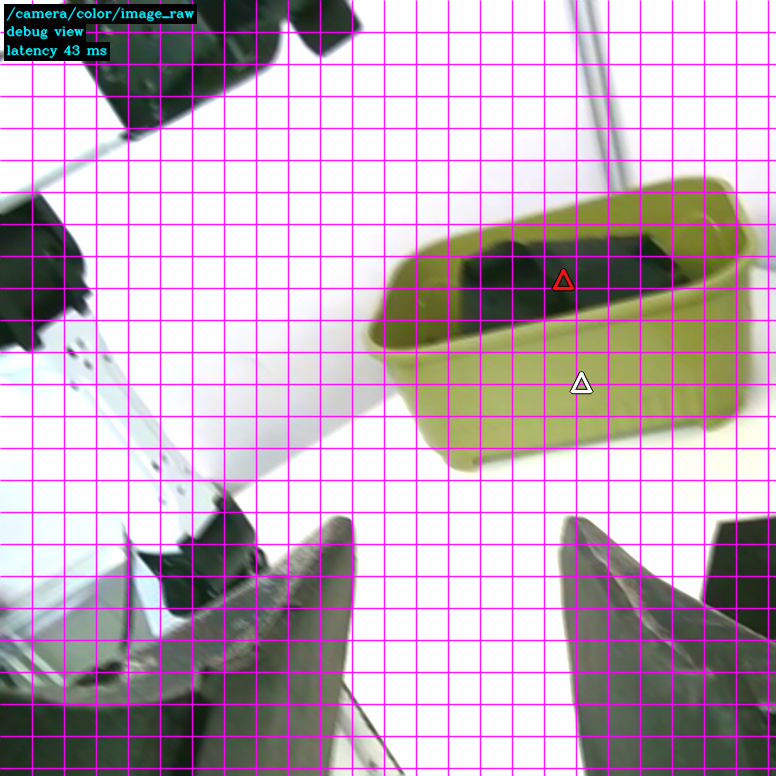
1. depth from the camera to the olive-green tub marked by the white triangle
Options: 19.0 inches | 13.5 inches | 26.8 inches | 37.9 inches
26.8 inches
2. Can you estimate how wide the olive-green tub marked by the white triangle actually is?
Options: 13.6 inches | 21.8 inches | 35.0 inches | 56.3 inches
13.6 inches
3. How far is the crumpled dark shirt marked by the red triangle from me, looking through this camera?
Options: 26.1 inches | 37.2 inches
26.1 inches
